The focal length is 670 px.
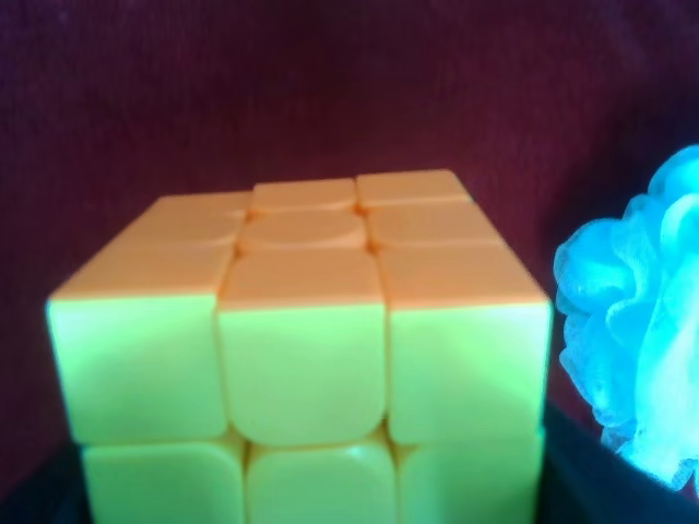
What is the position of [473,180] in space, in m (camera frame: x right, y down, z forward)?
(0.052, -0.042, 0.299)

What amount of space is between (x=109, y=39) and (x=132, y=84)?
2.0 cm

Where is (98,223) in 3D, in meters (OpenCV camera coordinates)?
(-0.104, -0.021, 0.272)

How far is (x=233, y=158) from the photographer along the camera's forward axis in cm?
28.2

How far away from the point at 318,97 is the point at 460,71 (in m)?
0.067

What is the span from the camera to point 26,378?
26.3 centimetres

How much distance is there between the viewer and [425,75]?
0.300 metres

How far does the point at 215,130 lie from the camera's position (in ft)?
0.923

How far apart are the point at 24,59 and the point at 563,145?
23.1 cm

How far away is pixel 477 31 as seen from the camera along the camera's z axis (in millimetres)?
307

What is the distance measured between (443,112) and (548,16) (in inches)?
2.78

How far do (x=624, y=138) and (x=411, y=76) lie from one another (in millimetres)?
102

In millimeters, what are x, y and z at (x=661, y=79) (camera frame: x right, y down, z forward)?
(142, -91, 315)

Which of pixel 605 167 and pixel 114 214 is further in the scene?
pixel 605 167

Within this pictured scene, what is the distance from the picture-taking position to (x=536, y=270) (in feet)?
0.986

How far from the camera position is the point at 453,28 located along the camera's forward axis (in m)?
0.304

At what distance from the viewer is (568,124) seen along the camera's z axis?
30.8 centimetres

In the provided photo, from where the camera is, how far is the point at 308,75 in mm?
290

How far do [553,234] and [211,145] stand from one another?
15.4cm
